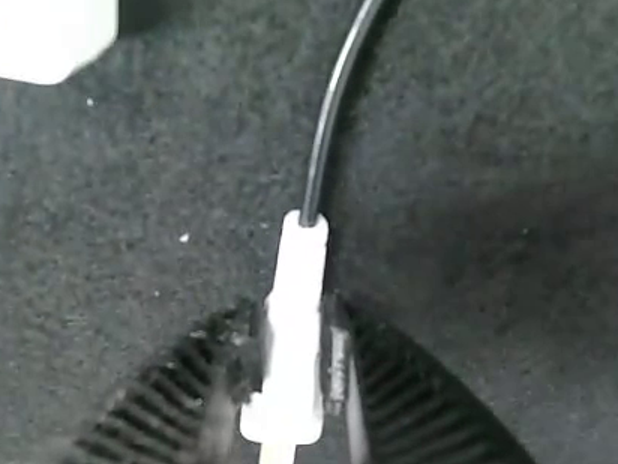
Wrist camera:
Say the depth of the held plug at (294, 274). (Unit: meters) approximately 0.116 metres
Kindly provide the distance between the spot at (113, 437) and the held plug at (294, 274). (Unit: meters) approximately 0.039 metres
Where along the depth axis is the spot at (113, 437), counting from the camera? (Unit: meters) approximately 0.093 metres
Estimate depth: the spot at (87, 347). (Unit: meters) approximately 0.137 metres
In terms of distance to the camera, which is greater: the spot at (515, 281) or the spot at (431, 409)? the spot at (515, 281)
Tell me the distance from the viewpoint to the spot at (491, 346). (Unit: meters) approximately 0.128 metres
